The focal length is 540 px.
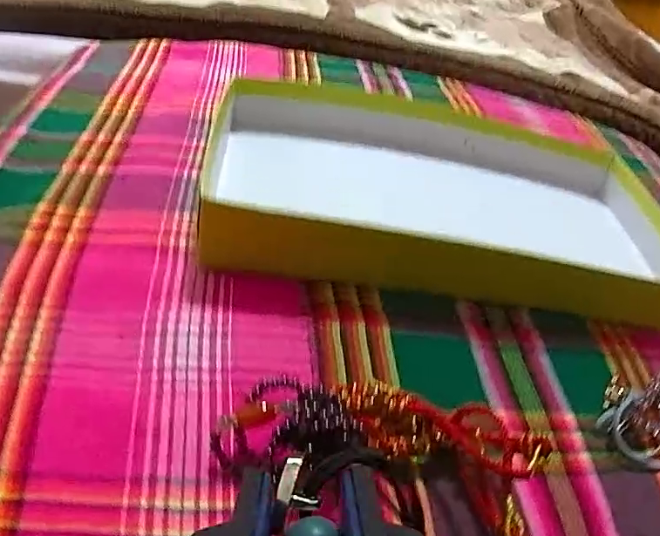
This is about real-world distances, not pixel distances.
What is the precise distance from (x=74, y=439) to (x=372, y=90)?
1.173ft

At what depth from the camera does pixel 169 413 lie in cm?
16.4

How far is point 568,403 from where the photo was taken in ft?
0.675

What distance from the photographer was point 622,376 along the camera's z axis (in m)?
0.226

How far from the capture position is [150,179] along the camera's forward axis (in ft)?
0.869

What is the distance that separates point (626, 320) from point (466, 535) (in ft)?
0.542

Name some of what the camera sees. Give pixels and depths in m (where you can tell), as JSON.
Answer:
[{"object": "empty yellow-green box", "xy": [452, 256], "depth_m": 0.220}, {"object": "red-gold beaded chain", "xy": [444, 435]}, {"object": "black cord necklace", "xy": [313, 487]}]

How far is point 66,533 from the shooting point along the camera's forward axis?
4.91 inches

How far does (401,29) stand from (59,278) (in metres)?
0.845

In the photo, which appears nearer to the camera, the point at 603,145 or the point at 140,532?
the point at 140,532

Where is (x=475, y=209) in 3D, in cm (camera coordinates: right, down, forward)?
(8.4, -3.5, 30.3)

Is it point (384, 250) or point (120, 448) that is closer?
point (120, 448)

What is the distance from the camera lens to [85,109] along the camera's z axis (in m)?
0.315

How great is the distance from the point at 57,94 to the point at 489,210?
29.5 cm

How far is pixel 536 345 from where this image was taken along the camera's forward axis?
0.751ft

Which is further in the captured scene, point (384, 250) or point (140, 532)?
point (384, 250)

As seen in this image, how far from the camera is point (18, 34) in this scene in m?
0.506

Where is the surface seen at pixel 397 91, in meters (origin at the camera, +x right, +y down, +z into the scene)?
(0.056, -0.149, 0.431)
